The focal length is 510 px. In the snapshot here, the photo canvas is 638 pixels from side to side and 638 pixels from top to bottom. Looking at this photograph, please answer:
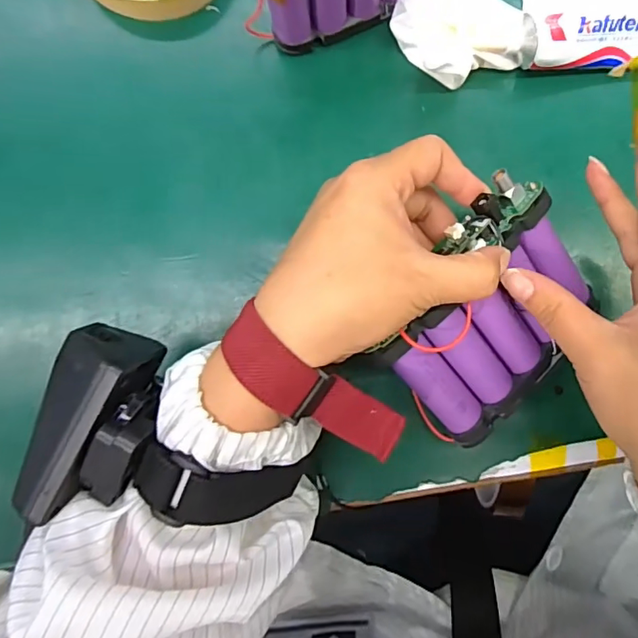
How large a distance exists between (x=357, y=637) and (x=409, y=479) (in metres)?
0.14

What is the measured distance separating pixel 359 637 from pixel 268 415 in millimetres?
230

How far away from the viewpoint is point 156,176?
0.975ft

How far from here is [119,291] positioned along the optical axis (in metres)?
0.29

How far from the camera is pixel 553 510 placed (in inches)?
16.89

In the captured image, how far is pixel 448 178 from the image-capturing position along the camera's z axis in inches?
8.70

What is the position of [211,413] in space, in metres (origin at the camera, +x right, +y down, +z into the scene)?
(-0.036, 0.032, 0.204)

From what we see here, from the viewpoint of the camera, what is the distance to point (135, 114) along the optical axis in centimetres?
29.9

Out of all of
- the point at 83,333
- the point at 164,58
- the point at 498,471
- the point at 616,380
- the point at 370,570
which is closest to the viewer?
the point at 616,380

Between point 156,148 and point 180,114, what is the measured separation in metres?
0.02

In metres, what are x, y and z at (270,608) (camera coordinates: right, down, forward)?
(-0.017, 0.129, 0.263)

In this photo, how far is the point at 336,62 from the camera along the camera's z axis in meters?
0.29

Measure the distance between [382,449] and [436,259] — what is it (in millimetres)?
81

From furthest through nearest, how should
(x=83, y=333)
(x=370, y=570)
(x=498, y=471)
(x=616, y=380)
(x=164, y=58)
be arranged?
(x=370, y=570) > (x=164, y=58) > (x=498, y=471) > (x=83, y=333) > (x=616, y=380)

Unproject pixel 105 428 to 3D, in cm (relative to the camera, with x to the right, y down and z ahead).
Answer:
(-7.4, 3.7, 21.2)

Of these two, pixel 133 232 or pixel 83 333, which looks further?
pixel 133 232

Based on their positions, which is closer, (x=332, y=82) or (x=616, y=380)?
(x=616, y=380)

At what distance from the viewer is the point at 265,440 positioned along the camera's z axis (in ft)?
0.69

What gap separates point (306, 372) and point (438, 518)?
329mm

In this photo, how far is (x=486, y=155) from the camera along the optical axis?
11.41 inches

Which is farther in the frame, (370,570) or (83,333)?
(370,570)

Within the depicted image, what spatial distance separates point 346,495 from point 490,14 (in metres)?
0.28

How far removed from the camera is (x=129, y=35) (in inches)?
12.12
